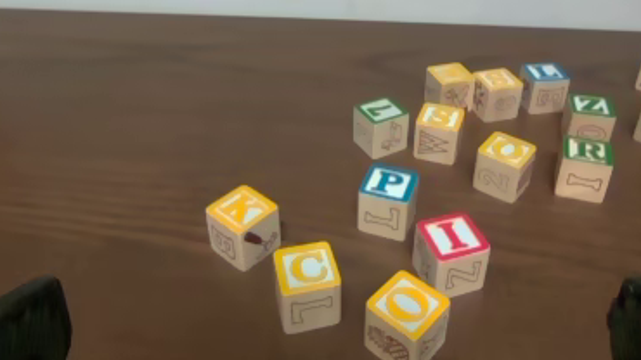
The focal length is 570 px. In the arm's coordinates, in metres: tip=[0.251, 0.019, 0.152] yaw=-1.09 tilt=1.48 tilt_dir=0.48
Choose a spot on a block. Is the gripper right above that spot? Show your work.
Block: pixel (406, 307)
Where the gripper would land: below the image
Offset right in the image ≈ 0.035 m
Offset up in the image ≈ 0.110 m
Image right, in the arm's axes = (cos(yaw), sin(yaw)) = (cos(-1.09), sin(-1.09)) = (0.462, -0.887)
Image up, in the arm's axes = (-sin(yaw), cos(yaw)) = (0.887, 0.462)
Move = offset right · image right + offset up · image up = 0.035 · (0.462, -0.887) + 0.110 · (0.887, 0.462) = (0.114, 0.020) m
Goal = tip + move = (0.251, 0.019) + (0.114, 0.020) = (0.365, 0.039) m
Distance to move = √(0.114² + 0.020²) = 0.116 m
Lined up (within 0.02 m)? 0.116 ≥ 0.02, so no
